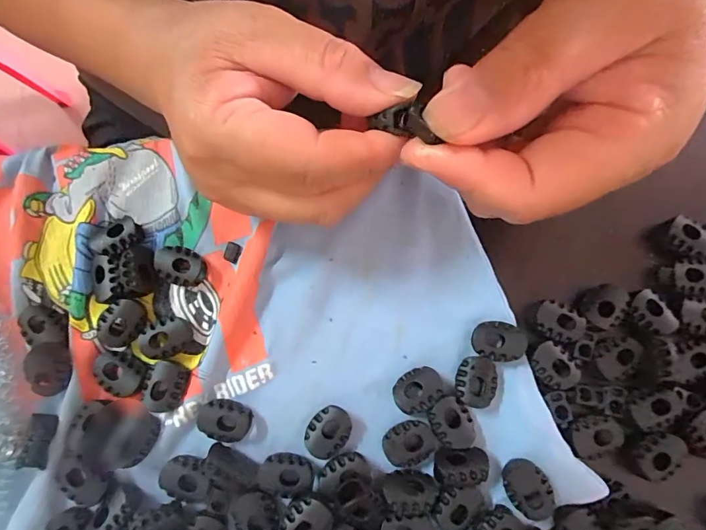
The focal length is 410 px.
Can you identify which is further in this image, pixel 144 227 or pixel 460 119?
pixel 144 227

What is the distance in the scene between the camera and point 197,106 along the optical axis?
133 mm

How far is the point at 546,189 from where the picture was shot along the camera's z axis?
0.406 feet

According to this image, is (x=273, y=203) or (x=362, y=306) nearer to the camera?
(x=273, y=203)

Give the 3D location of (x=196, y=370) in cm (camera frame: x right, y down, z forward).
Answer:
(-6.9, 4.6, 17.5)

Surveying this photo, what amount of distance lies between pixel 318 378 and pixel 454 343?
0.210ft

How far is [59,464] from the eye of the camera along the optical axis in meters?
0.160

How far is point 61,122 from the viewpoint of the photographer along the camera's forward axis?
1.002m

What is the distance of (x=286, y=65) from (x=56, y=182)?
13.4 cm

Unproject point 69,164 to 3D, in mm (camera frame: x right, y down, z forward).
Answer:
(-138, -48, 194)

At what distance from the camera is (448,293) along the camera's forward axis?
19.6 cm

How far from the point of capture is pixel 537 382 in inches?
7.20

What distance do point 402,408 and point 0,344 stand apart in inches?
6.94

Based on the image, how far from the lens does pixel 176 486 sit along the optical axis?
0.162 meters

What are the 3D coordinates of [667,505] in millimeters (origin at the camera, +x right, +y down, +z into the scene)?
(130, 100, 176)

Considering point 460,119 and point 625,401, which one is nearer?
point 460,119

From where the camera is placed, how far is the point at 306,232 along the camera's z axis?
0.639 feet

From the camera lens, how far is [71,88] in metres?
0.984

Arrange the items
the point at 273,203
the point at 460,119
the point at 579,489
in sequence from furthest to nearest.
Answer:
the point at 579,489 → the point at 273,203 → the point at 460,119

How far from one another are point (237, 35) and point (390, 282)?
0.385 feet

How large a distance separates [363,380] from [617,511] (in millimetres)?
114

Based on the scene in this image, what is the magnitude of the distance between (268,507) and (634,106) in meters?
0.185

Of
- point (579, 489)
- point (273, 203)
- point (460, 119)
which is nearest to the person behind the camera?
point (460, 119)
